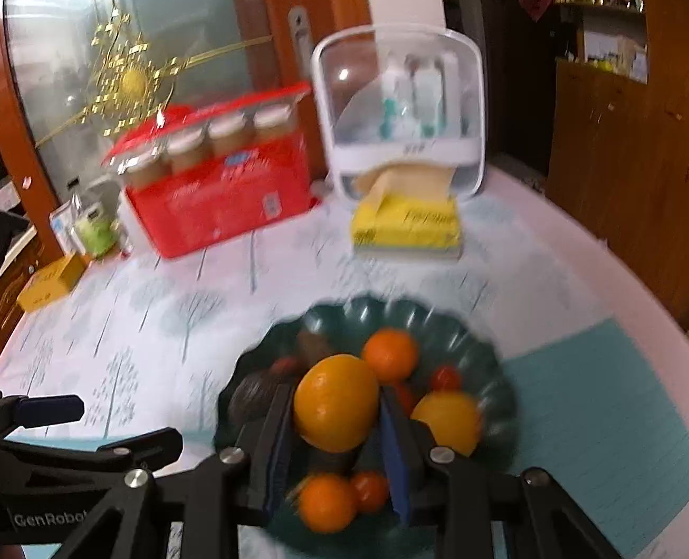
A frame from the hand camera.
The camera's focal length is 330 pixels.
Q: Depth comparison between the surface at (236, 251) and the dark avocado located at (255, 395): which is farther?
A: surface at (236, 251)
Q: Which is closer to the camera if you compare the dark green scalloped plate located at (498, 369) and the yellow citrus located at (448, 419)?
A: yellow citrus
Q: For this image, determine the depth of the surface at (116, 369). I need it in m. A rough figure will do. Leave out the unit.
A: 0.32
Q: What depth would a depth sensor at the camera report for the surface at (352, 113), in m? A rough figure will do. Leave out the unit.
A: 0.45
Q: Tell me which of the surface at (147, 357) and the surface at (211, 243) sits nearer to the lens.
A: surface at (147, 357)
Q: Depth of the surface at (471, 255) from the viewer, in m? A rough figure will do. Leave out the unit.
A: 0.39
Q: the depth at the surface at (356, 128), in m? A rough figure will do. Leave out the unit.
A: 0.46
